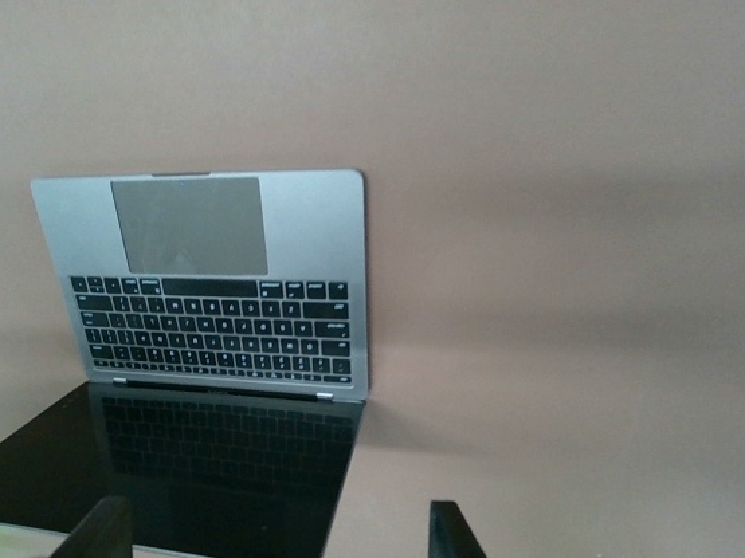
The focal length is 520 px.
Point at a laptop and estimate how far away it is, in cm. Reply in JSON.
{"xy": [215, 285], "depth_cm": 46.6}
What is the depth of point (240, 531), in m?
0.339
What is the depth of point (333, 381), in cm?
48.4
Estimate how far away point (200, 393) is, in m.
0.513
